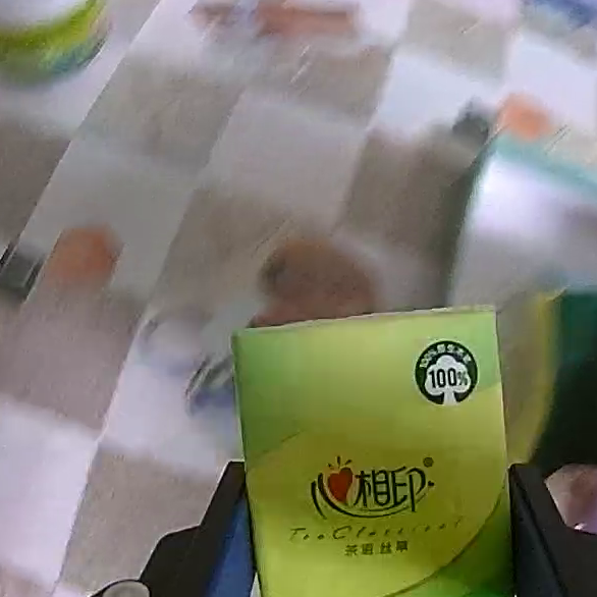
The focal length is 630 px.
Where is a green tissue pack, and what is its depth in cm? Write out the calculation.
Pixel: (377, 486)
Opposite edges: (248, 499), (507, 477)
Apparent size = sqrt((507 - 248)**2 + (499 - 477)**2) = 260 px
Physical size ~ 4.5 cm
Depth = focal length * physical size / apparent size = 630 * 4.5 / 260 = 10.9 cm
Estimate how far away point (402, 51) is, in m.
0.327
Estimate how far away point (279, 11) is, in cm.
31.3
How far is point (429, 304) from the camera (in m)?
0.284
